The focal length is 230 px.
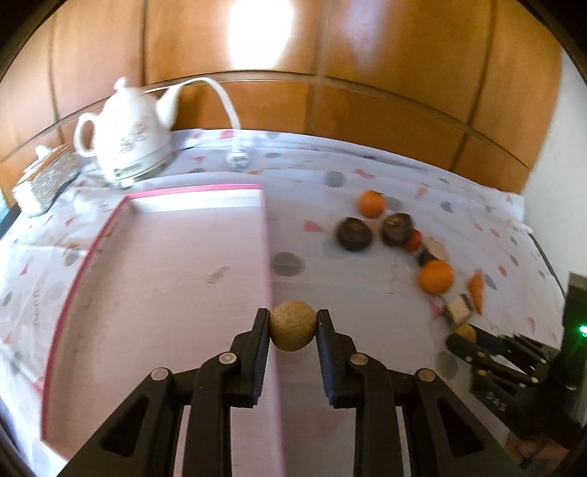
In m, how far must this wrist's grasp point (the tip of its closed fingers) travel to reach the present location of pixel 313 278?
0.082

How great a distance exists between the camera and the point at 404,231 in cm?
24.0

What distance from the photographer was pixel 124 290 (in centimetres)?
17.0

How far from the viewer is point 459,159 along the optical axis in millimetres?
425

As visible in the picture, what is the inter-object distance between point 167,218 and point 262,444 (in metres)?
0.253

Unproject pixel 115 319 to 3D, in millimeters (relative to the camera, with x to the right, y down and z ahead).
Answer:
(-156, 57, 149)

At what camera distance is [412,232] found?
0.244 metres

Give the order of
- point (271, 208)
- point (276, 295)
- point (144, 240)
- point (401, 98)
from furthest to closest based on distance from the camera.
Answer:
point (401, 98), point (271, 208), point (144, 240), point (276, 295)

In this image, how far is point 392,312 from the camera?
0.632 ft

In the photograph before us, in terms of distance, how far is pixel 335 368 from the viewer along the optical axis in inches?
2.92

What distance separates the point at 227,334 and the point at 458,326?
0.217m

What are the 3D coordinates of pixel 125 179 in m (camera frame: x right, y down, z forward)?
(-0.288, -0.130, 0.297)

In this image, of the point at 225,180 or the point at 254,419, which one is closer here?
the point at 254,419

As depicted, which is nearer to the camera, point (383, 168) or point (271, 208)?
point (271, 208)

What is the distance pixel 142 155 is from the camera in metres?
0.287

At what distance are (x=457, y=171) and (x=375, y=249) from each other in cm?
45.2

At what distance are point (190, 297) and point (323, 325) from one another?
12.6cm

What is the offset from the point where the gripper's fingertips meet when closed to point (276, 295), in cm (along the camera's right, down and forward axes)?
(-1.2, 0.0, 5.9)

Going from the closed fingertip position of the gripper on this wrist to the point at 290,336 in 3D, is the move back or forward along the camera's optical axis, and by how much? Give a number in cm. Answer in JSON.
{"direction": "back", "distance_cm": 2.7}

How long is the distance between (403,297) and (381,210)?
125mm

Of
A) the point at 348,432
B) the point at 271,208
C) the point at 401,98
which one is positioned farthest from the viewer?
the point at 401,98

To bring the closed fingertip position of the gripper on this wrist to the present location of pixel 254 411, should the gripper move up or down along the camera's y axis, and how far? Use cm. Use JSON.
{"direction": "down", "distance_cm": 6.9}

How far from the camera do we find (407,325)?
0.603 ft

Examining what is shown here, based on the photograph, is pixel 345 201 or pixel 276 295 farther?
pixel 345 201

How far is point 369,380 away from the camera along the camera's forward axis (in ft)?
0.212

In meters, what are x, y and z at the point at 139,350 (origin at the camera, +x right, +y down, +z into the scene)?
(-0.119, 0.075, 0.136)

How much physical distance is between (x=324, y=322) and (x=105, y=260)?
23.7 cm
